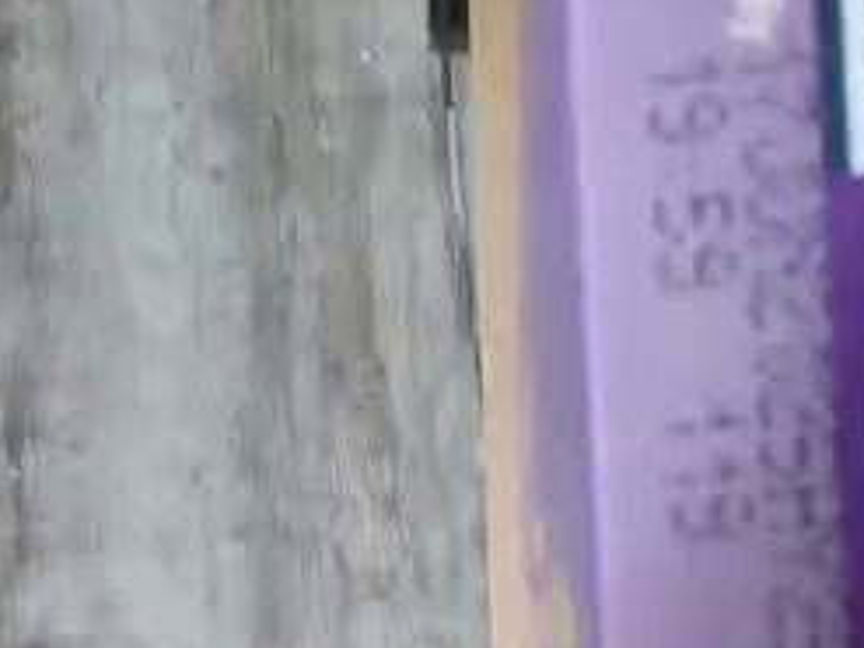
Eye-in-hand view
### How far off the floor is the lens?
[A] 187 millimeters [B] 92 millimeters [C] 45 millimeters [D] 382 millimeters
[D] 382 millimeters

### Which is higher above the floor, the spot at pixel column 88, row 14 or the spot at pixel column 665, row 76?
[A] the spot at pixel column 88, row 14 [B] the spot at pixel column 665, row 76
[B] the spot at pixel column 665, row 76

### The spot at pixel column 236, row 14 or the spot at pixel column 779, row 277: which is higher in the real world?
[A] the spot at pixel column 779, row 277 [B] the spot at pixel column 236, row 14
[A] the spot at pixel column 779, row 277

